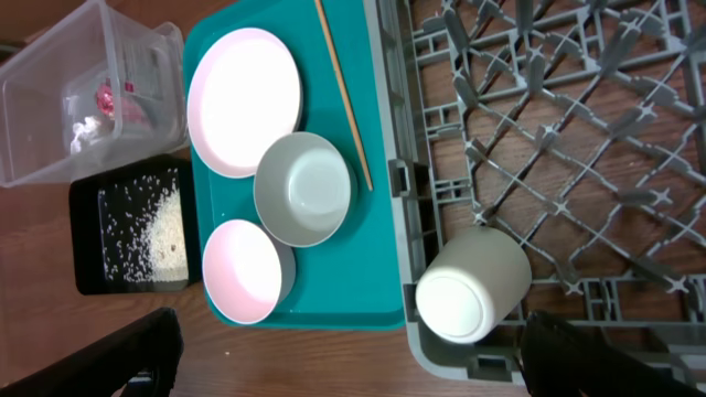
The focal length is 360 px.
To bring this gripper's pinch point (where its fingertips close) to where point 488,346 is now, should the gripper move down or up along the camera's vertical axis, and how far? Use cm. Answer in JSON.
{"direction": "down", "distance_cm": 8.3}

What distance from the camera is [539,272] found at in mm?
313

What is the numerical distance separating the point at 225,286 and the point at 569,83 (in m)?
0.43

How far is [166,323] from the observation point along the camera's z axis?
0.290 ft

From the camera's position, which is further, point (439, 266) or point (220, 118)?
point (220, 118)

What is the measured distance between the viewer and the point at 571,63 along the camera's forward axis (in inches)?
11.91

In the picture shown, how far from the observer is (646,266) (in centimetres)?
23.8

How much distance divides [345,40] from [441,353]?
1.085ft

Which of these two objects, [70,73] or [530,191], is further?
[70,73]

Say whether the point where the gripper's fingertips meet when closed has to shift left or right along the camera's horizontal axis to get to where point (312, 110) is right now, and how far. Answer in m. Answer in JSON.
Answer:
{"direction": "left", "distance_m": 0.043}

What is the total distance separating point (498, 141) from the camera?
1.084ft

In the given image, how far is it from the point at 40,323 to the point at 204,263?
554mm

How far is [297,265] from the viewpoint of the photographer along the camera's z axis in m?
0.43

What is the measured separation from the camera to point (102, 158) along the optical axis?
1.615ft

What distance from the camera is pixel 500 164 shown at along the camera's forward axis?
0.33m

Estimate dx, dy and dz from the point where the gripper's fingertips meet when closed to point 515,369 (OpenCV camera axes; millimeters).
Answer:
(115, 85, 150)

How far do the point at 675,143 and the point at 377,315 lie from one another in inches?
11.76

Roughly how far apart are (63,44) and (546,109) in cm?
64.3

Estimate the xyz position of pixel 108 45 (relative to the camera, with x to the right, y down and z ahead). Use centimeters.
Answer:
(-29.5, -18.5, 43.4)

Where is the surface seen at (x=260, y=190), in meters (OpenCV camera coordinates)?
(-0.100, -0.007, 0.403)

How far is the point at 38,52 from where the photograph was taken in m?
0.53

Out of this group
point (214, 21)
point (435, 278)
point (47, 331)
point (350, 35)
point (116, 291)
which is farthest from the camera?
point (47, 331)

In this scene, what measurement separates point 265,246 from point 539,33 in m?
0.36

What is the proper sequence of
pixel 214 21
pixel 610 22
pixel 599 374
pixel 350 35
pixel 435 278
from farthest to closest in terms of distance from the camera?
pixel 214 21, pixel 350 35, pixel 610 22, pixel 435 278, pixel 599 374

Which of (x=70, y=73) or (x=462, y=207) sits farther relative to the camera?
(x=70, y=73)

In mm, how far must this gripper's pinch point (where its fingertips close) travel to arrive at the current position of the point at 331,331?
345

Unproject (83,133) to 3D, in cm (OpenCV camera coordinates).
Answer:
(-41.2, -9.7, 54.8)
